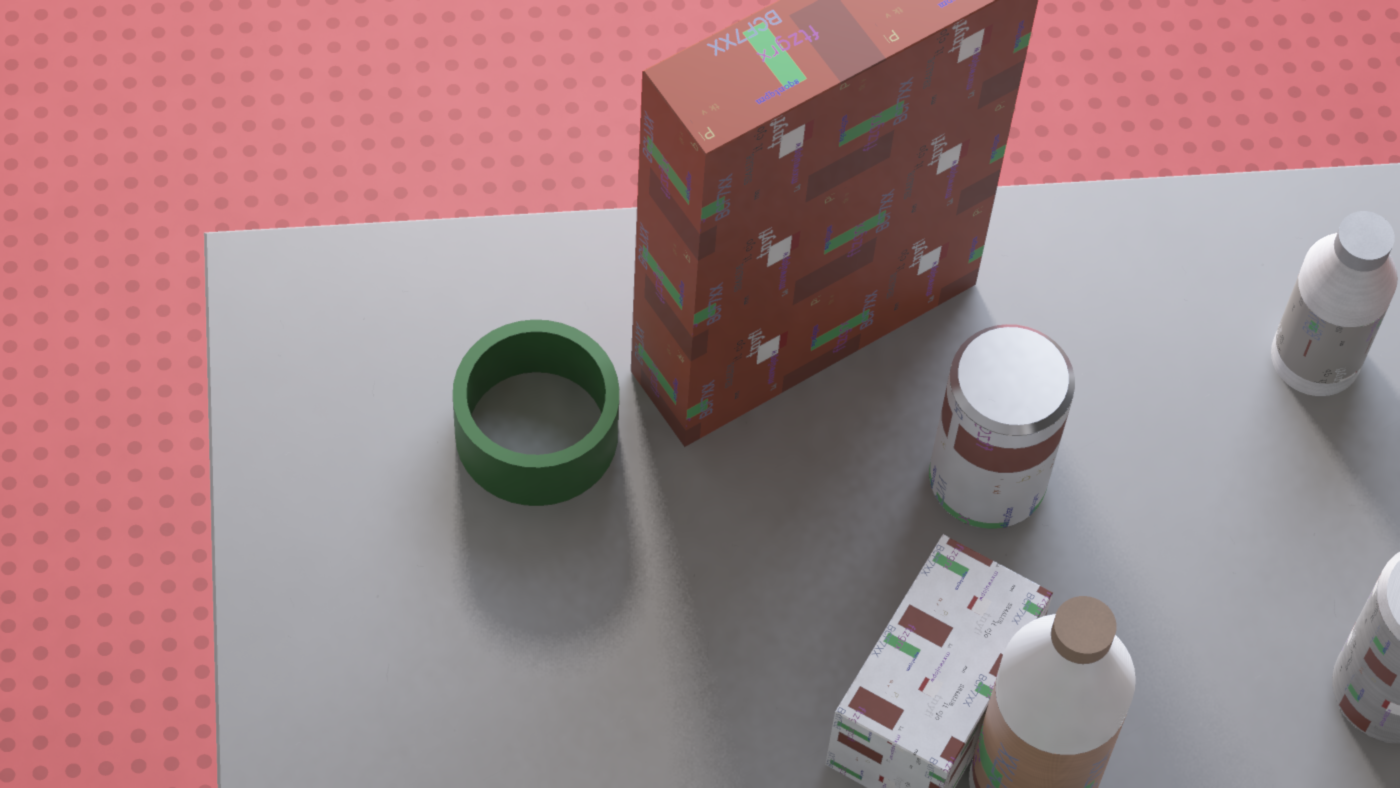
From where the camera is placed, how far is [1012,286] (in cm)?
193.5

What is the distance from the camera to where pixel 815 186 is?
1.705 m

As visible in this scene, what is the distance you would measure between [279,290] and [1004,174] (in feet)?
3.102

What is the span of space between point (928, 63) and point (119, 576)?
1064 millimetres

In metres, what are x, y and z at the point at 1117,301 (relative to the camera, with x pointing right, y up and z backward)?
(0.239, 0.053, -1.933)

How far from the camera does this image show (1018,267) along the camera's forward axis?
194.1 centimetres

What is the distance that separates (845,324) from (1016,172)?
2.887 ft

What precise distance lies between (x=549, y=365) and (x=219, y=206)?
2.804ft

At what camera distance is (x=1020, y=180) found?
2.718 m

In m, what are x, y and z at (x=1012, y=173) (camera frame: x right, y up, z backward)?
(0.252, 0.178, -2.721)

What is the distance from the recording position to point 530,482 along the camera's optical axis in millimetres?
1834

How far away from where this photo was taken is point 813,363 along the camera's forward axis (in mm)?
1889

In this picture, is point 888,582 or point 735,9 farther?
point 735,9

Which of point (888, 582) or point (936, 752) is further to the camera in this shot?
point (888, 582)

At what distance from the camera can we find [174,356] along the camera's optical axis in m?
2.616

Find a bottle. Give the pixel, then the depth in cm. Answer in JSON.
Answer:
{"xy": [1336, 306], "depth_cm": 182.5}

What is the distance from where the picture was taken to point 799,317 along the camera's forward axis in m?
1.826

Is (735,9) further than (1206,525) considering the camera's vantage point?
Yes
